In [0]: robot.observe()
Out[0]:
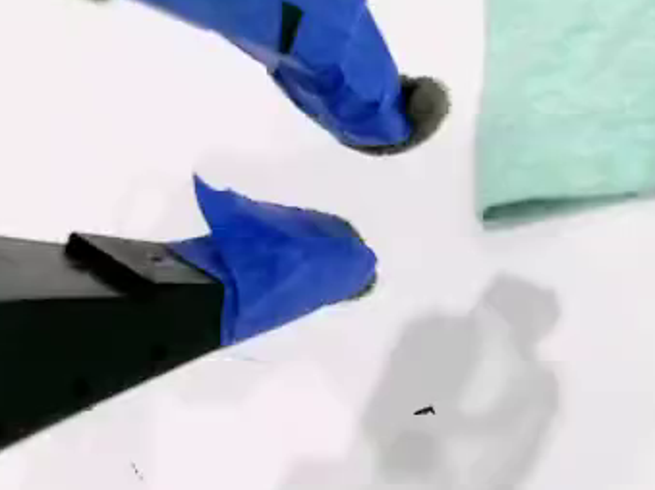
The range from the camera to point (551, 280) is 165 mm.
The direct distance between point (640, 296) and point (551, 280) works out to 19 mm.
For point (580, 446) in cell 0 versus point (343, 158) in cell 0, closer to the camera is point (580, 446) in cell 0.
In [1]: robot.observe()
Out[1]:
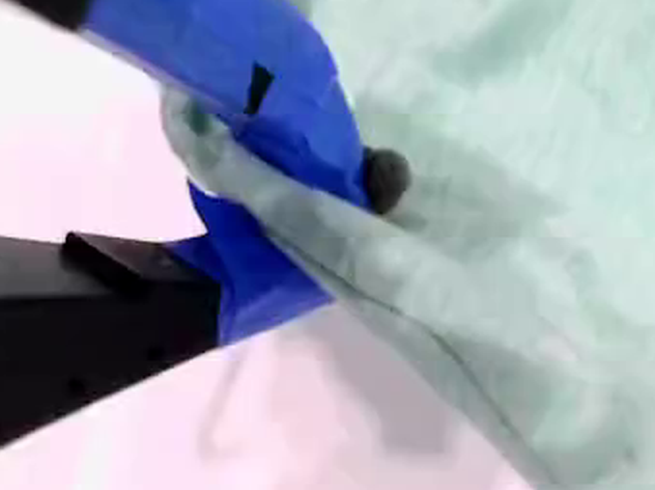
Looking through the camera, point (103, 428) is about 206 mm away.
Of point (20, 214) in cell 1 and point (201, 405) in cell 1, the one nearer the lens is point (201, 405) in cell 1.
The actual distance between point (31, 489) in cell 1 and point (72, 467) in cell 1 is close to 19 mm.
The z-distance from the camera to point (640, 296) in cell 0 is 151 mm.
